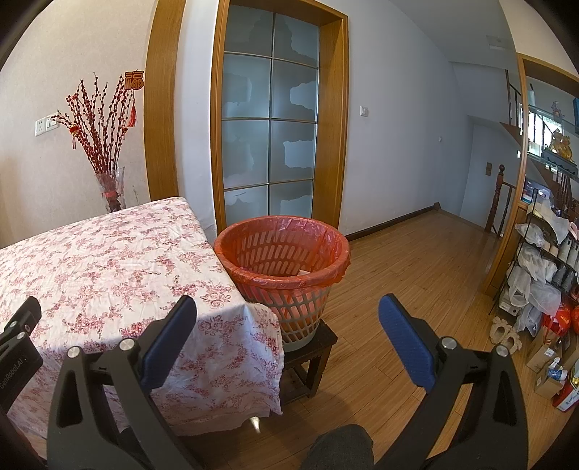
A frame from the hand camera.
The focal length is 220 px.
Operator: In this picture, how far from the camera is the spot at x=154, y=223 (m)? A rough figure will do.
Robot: approx. 0.51 meters
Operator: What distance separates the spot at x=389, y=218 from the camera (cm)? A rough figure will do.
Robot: approx. 241 centimeters
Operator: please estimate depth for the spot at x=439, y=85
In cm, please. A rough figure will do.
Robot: approx. 214 centimeters
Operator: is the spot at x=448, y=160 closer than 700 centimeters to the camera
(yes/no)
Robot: yes
